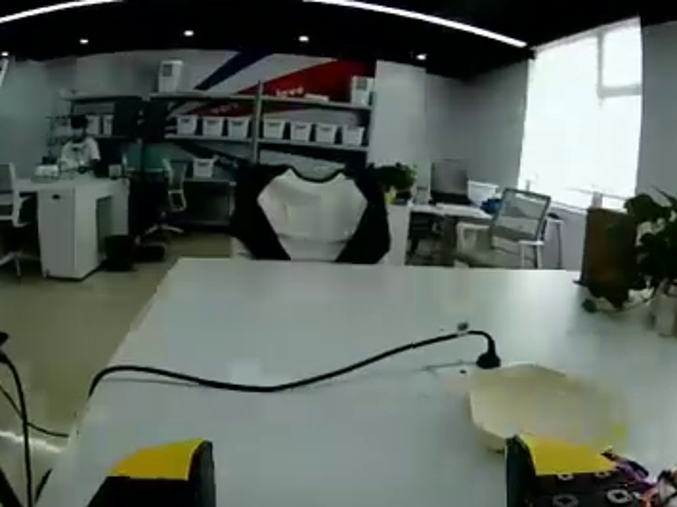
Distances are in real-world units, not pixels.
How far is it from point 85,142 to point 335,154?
2980 mm

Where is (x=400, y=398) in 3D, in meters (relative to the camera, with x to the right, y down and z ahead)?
(0.074, 0.175, 0.459)

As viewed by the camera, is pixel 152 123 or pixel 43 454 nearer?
pixel 43 454

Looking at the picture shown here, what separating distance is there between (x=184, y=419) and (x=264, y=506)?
14.5 cm

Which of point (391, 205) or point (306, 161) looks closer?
point (391, 205)

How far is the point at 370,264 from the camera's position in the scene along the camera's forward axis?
115.2cm

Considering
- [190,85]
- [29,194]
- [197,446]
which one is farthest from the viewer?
[190,85]

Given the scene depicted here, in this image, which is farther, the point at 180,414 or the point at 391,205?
the point at 391,205

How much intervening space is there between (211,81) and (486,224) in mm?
3897

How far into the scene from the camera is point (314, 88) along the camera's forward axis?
16.051 ft

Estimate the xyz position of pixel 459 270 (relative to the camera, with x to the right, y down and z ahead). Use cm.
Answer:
(35.0, 4.9, 112.6)

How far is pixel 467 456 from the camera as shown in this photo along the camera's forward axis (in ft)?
1.159

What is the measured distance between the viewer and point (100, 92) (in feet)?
14.258

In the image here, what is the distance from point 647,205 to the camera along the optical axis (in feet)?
2.543

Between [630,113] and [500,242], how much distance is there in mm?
1552

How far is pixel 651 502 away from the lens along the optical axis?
23.9cm

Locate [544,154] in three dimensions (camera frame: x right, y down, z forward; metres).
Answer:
(2.032, -1.010, 3.555)

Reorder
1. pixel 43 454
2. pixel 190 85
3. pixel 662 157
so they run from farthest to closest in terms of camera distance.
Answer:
pixel 190 85 > pixel 662 157 > pixel 43 454

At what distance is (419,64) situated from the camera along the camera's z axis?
4954 millimetres

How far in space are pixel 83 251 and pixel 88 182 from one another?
0.584 metres

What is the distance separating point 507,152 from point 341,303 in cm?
408.6

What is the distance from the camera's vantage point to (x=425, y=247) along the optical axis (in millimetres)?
4073

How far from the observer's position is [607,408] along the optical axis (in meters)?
0.389
